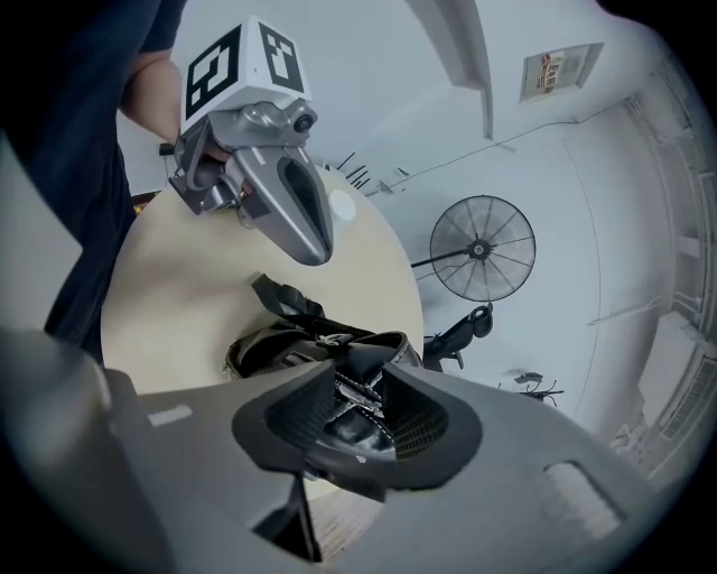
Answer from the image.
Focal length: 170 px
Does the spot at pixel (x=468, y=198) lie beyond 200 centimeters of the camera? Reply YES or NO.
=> NO
